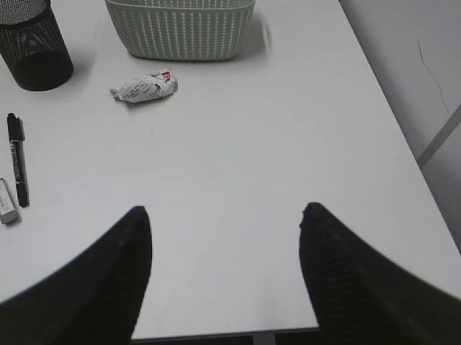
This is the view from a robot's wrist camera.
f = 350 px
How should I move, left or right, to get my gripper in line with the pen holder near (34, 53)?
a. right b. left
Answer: b
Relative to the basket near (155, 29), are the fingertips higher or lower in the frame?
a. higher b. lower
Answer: b
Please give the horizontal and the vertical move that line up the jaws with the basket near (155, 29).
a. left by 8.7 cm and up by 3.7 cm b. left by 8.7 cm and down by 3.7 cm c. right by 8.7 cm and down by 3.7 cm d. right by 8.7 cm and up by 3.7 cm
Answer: a
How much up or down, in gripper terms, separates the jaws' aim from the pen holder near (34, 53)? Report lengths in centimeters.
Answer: Up by 1.2 cm
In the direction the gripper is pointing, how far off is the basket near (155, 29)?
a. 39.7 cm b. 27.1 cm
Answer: a
